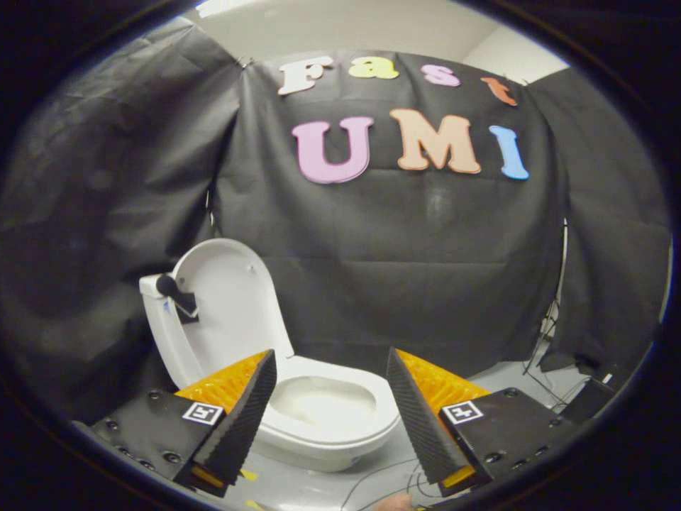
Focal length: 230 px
Give the depth of the point at (347, 285) relative to the camera.
around 32.1 inches
Checking: how far is the point at (321, 329) from my camera right now?
around 33.3 inches
Give the depth of the point at (518, 228) relative to the camera.
around 27.9 inches
Work out how far the point at (317, 160) is from the camera's viewpoint.
around 30.9 inches
Between the point at (317, 160) and the point at (518, 228), what's the distance?
around 32.6 inches
Tell me the distance from the viewpoint to the point at (388, 106).
around 28.0 inches
